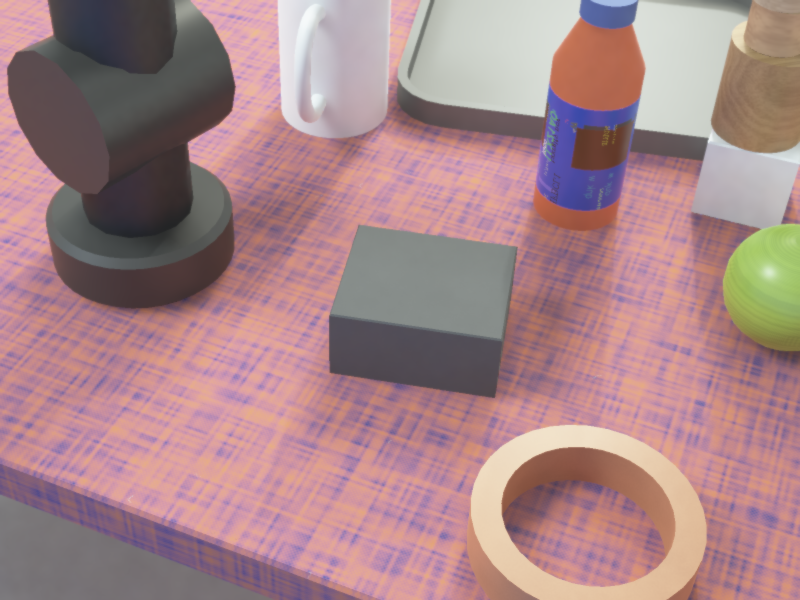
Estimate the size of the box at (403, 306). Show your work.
True size ≈ 8.5 cm
Endpoints: (335, 296), (506, 322)
Apparent size = sqrt((506 - 335)^2 + (322 - 296)^2) = 173 px
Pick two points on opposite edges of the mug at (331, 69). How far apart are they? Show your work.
True size ≈ 6.8 cm
Endpoints: (280, 69), (388, 69)
Apparent size = 388 - 280 = 108 px
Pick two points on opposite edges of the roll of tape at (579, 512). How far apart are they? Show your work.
True size ≈ 10.3 cm
Endpoints: (469, 512), (703, 512)
Apparent size = 703 - 469 = 234 px
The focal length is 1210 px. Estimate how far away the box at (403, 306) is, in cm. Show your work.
Distance = focal length * true size / apparent size = 1210 * 8.5 / 173 = 59.5 cm
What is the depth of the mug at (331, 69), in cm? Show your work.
Distance = focal length * true size / apparent size = 1210 * 6.8 / 108 = 76.2 cm
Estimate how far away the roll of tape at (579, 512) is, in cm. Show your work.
Distance = focal length * true size / apparent size = 1210 * 10.3 / 234 = 53.3 cm
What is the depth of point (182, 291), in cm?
64.7
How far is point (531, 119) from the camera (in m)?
0.771
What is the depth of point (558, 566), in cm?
53.7
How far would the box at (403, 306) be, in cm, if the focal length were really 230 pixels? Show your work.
Distance = focal length * true size / apparent size = 230 * 8.5 / 173 = 11.3 cm
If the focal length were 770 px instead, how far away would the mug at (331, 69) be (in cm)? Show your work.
Distance = focal length * true size / apparent size = 770 * 6.8 / 108 = 48.5 cm
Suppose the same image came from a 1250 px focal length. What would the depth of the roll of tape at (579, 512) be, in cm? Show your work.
Distance = focal length * true size / apparent size = 1250 * 10.3 / 234 = 55.0 cm
